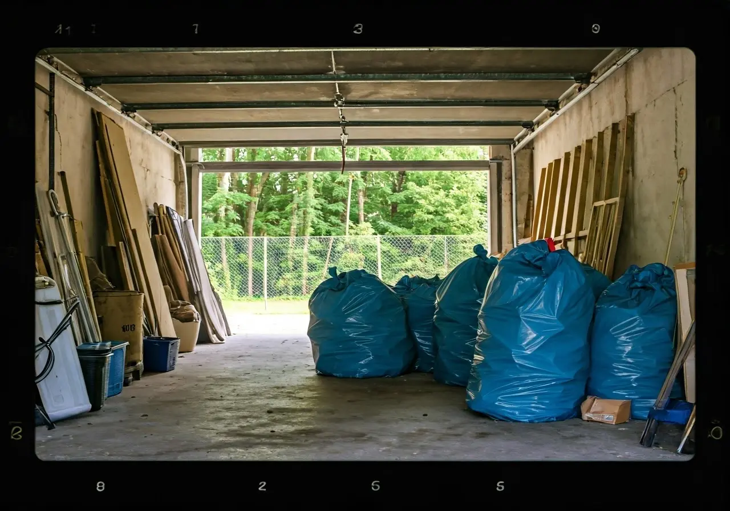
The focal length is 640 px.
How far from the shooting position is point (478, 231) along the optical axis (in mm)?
17781

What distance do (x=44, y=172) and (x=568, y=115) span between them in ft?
15.6

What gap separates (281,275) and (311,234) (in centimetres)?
592

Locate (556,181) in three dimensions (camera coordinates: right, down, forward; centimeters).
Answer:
(197, -76, 659)

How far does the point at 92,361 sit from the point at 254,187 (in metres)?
15.1

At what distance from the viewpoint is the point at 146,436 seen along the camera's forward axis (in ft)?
10.3

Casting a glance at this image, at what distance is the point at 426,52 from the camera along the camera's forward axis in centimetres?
495

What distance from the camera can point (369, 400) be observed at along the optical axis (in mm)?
4000

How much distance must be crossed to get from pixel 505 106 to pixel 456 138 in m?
1.47

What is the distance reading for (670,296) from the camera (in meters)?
3.40

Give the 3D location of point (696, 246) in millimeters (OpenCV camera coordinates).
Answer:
(752, -21, 1452)

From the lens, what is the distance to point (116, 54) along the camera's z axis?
4824 mm

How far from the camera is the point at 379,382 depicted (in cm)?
460

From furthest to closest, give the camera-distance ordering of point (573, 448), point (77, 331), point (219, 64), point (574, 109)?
point (574, 109), point (219, 64), point (77, 331), point (573, 448)

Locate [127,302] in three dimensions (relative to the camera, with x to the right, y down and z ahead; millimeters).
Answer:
(-1767, 350, 4754)

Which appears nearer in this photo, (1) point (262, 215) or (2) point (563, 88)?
(2) point (563, 88)

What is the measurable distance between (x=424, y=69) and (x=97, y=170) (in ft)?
10.2

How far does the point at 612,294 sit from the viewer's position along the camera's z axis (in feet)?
11.5

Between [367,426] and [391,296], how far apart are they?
1714 mm

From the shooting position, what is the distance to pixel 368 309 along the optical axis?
15.5ft

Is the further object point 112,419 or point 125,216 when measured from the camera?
point 125,216

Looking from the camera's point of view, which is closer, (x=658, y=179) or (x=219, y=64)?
(x=658, y=179)

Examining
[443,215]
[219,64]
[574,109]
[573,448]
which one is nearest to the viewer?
[573,448]
